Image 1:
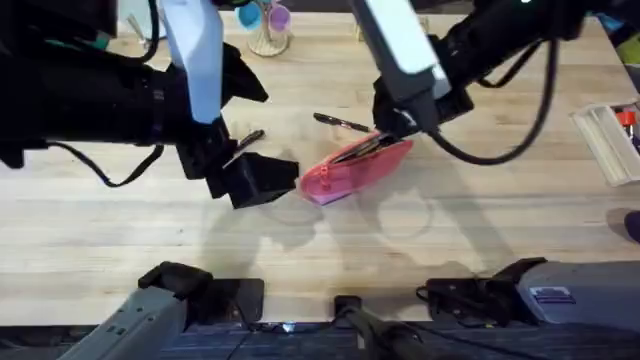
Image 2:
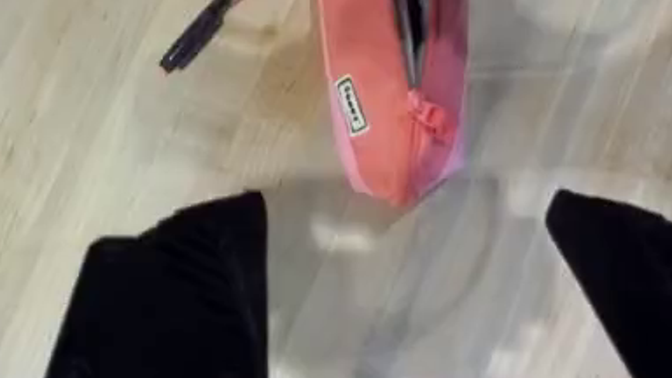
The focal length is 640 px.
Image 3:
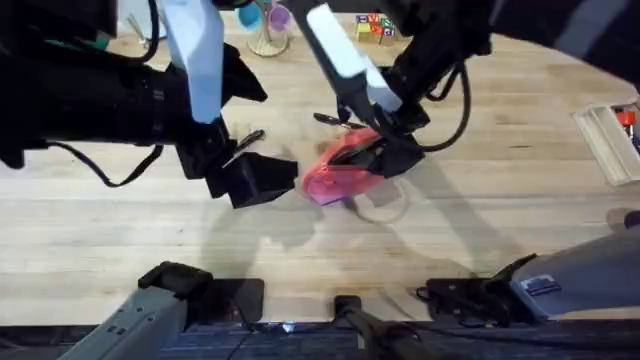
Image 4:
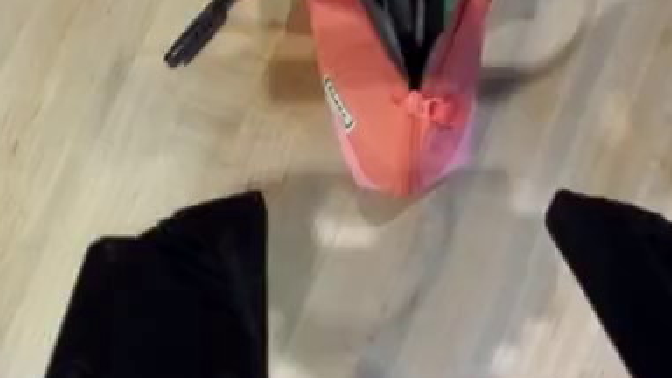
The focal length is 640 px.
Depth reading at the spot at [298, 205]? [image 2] around 17.1 inches
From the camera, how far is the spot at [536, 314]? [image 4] around 16.7 inches
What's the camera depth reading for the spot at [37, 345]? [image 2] around 16.8 inches
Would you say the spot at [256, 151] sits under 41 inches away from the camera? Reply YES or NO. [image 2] YES
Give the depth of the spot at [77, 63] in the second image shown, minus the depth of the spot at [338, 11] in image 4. 2.9 inches
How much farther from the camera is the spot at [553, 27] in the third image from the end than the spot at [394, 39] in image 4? 3.4 inches
